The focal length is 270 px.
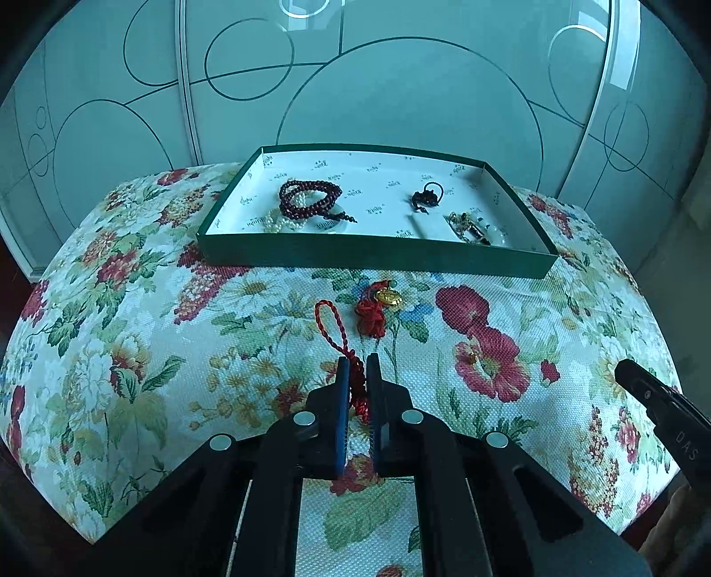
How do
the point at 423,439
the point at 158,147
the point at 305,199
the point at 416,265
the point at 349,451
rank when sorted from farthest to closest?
the point at 158,147
the point at 305,199
the point at 416,265
the point at 349,451
the point at 423,439

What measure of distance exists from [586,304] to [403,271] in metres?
0.217

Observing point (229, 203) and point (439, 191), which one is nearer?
point (229, 203)

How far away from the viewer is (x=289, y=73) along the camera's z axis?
29.6 centimetres

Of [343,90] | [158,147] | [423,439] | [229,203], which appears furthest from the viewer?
[158,147]

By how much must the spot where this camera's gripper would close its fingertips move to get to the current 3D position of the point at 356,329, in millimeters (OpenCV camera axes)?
(-1, -12, 58)

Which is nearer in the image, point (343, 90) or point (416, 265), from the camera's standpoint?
point (416, 265)

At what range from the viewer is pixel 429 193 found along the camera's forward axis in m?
0.293

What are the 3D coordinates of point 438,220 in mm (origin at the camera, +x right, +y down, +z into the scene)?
(85, -82, 274)

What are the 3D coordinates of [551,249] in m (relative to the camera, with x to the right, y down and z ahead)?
(0.194, -0.048, 0.222)

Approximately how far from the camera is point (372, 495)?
0.391 feet

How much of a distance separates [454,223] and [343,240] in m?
0.145

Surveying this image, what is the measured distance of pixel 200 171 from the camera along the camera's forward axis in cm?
35.1

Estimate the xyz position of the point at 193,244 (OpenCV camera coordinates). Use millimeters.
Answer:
(-168, -53, 236)

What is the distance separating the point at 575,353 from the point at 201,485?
26.8 centimetres

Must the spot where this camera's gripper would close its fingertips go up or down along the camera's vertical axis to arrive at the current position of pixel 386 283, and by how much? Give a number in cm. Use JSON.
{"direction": "up", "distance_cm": 4.5}

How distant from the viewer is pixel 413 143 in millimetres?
390

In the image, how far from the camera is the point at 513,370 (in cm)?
17.2

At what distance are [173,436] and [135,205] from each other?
361 mm

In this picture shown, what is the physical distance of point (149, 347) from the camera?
16.1cm

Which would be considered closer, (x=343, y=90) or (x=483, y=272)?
(x=483, y=272)

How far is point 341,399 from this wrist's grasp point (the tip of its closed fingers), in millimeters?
50

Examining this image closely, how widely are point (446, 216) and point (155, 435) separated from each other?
335 millimetres

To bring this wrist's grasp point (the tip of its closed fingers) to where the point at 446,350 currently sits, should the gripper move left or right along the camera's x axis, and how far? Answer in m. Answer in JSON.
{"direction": "right", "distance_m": 0.061}

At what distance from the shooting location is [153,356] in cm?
15.7

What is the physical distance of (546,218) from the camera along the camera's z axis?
13.03 inches

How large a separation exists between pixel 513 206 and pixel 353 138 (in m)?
0.267
